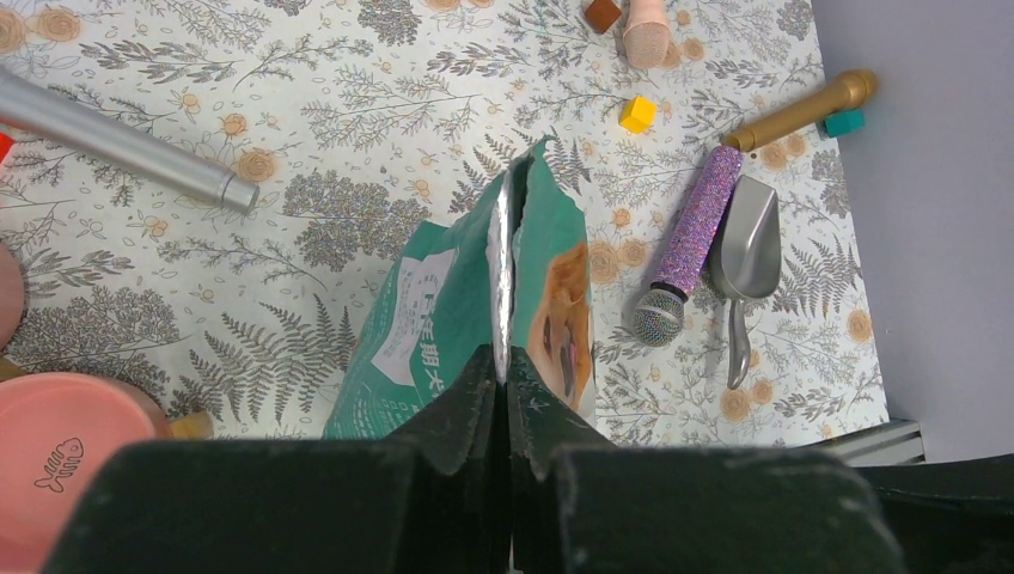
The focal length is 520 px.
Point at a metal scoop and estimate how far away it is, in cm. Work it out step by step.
Location: (744, 262)
Opposite edges: (744, 176), (744, 378)
Apparent size = 378 − 176 = 202 px
True size ≈ 22.3 cm
Depth = focal length × true size / apparent size = 520 × 22.3 / 202 = 57.4 cm
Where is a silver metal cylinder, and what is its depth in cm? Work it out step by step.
Location: (40, 113)
Opposite edges: (115, 164), (131, 128)
Apparent size = √((131 − 115)² + (164 − 128)²) = 39 px
True size ≈ 3.0 cm
Depth = focal length × true size / apparent size = 520 × 3.0 / 39 = 40.0 cm
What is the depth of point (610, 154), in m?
0.551
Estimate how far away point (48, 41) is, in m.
0.401
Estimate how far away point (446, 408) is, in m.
0.095
